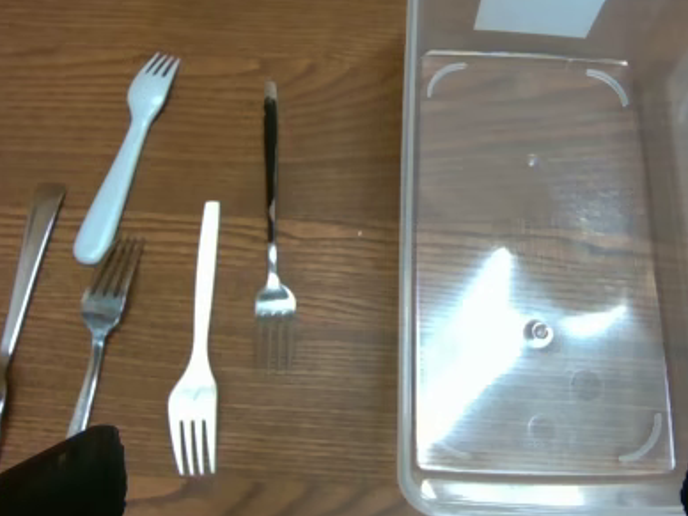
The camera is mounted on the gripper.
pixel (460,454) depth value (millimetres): 335
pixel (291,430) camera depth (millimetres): 345
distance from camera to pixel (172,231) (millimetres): 385
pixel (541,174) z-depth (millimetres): 384
